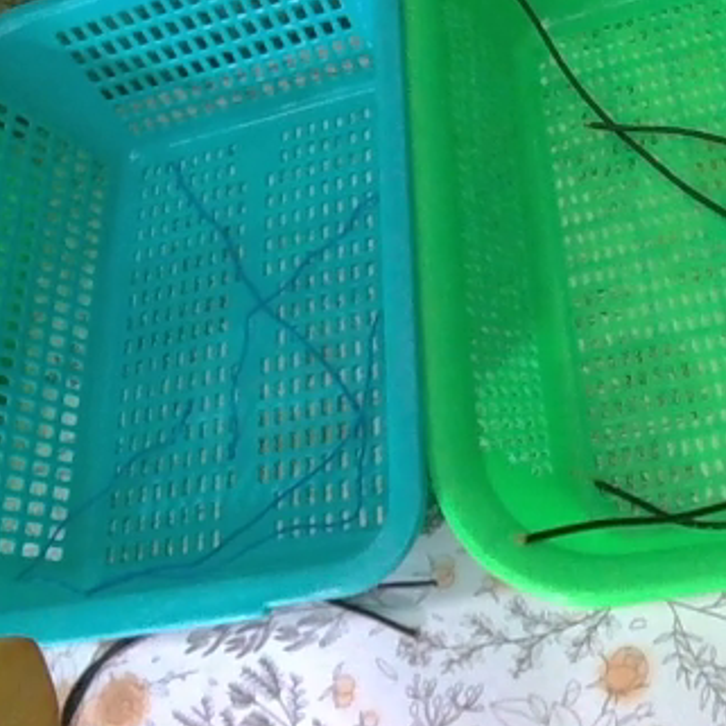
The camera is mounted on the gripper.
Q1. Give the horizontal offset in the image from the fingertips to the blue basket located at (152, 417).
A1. Left: 18.2 cm

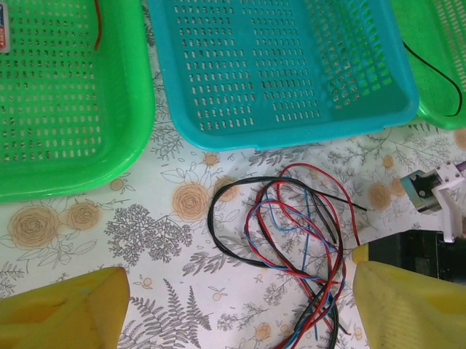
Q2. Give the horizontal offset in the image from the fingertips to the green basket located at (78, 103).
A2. Left: 16.3 cm

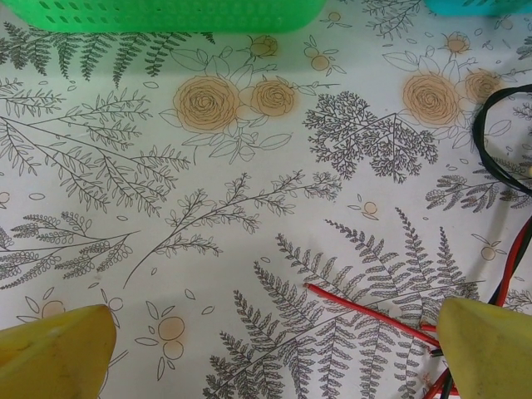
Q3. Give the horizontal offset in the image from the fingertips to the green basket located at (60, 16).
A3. Left: 12.0 cm

